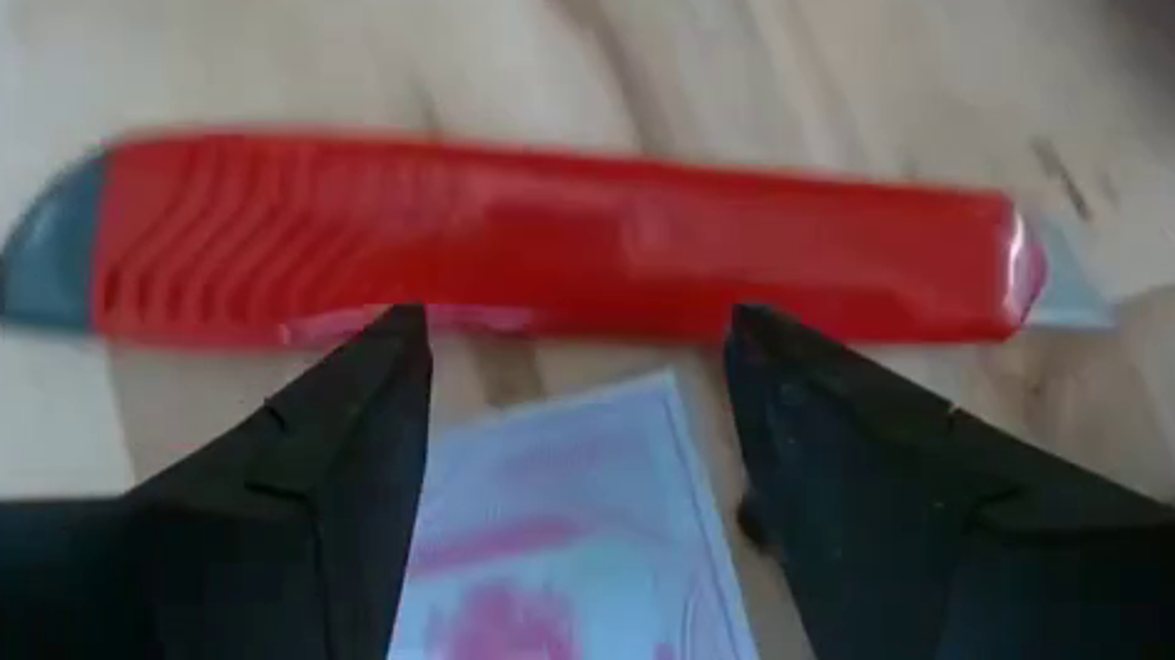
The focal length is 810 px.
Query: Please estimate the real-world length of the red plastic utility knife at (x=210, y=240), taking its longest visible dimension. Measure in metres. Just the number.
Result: 0.150
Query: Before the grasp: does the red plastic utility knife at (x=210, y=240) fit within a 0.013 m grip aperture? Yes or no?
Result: No.
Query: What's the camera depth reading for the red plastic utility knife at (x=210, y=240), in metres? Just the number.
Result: 0.111
